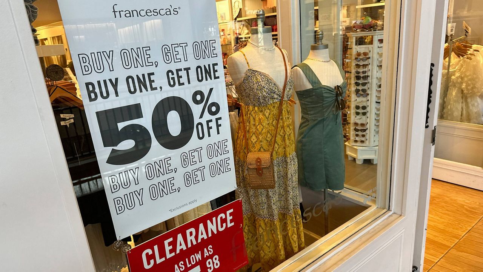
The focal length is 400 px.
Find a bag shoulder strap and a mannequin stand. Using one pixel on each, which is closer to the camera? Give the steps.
Bag shoulder strap: at (279, 109), depth ≈ 187.6 cm
Mannequin stand: at (326, 211), depth ≈ 219.7 cm
Comparison: 187.6 < 219.7
Closer to the camera: bag shoulder strap
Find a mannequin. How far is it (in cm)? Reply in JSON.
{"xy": [320, 122], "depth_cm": 212.9}
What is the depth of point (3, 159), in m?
1.04
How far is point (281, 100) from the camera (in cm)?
187.0
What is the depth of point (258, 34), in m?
1.81
